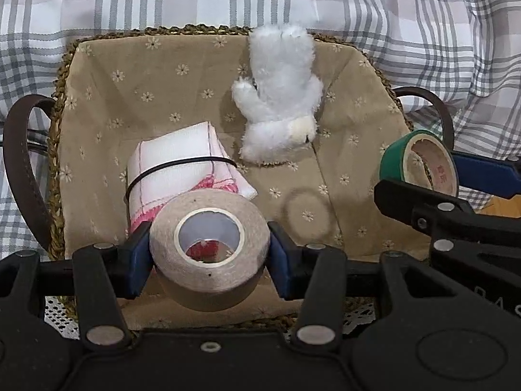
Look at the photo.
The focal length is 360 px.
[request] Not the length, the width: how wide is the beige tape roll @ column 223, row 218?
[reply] Roughly 0.043 meters.
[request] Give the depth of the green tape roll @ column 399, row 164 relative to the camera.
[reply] Roughly 0.155 meters.
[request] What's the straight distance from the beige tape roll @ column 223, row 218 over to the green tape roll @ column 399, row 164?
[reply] Roughly 0.089 meters.
